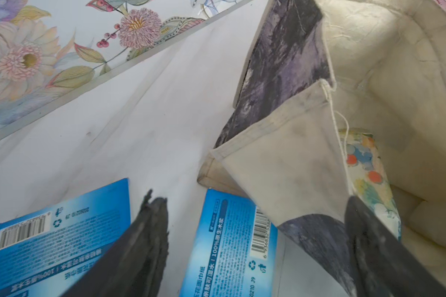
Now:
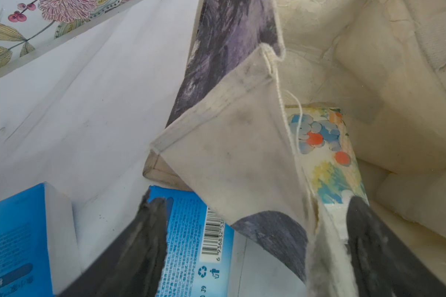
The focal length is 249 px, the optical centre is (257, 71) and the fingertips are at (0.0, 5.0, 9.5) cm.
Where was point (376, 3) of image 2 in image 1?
[406, 43]
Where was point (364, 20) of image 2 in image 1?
[395, 57]
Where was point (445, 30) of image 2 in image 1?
out of view
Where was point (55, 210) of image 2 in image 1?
[135, 200]
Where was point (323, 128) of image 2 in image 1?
[356, 151]
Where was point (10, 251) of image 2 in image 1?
[106, 228]
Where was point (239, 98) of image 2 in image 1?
[297, 116]
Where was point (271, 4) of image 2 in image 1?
[324, 50]
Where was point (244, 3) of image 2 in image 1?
[298, 45]
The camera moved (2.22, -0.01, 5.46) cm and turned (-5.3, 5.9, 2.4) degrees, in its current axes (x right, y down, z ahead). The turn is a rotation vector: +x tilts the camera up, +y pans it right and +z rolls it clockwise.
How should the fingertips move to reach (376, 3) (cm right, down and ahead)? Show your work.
Match in image 1: (406, 43)
Lens distortion: small, but non-square pixels can throw off triangulation
Depth ≈ 24.3 cm
Right of the camera ≈ 11.6 cm
Down from the camera ≈ -6.2 cm
From the fingertips = (right, down, depth) − fingertips = (11.6, -6.2, 24.3) − (0.0, 5.0, 9.5) = (11.6, -11.2, 14.8) cm
Between the fingers? no
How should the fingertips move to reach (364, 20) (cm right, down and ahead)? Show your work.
Match in image 1: (395, 57)
Lens distortion: small, but non-square pixels can throw off triangulation
Depth ≈ 26.1 cm
Right of the camera ≈ 11.2 cm
Down from the camera ≈ -5.0 cm
From the fingertips = (right, down, depth) − fingertips = (11.2, -5.0, 26.1) − (0.0, 5.0, 9.5) = (11.2, -10.0, 16.6) cm
Between the fingers? no
